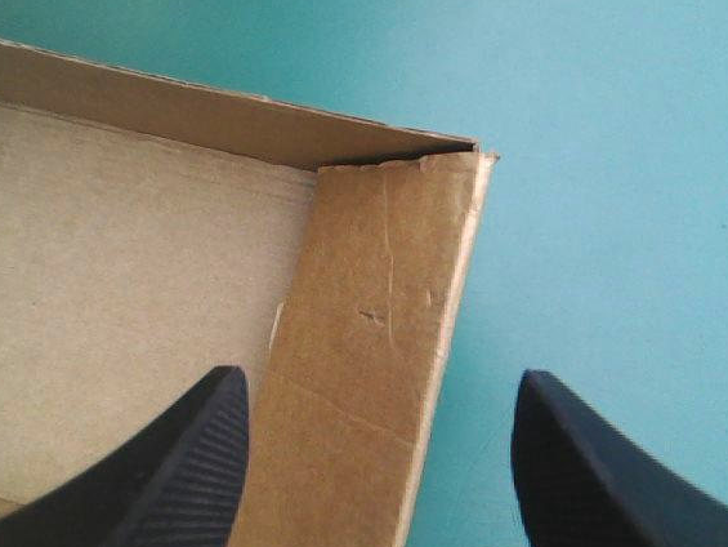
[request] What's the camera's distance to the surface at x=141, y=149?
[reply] 30.0 cm
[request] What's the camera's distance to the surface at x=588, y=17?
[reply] 28.8 cm
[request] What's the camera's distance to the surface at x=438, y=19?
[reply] 29.4 cm
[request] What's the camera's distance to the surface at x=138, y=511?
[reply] 7.4 cm
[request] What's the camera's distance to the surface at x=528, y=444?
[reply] 11.2 cm
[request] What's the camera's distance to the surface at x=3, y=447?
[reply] 29.9 cm
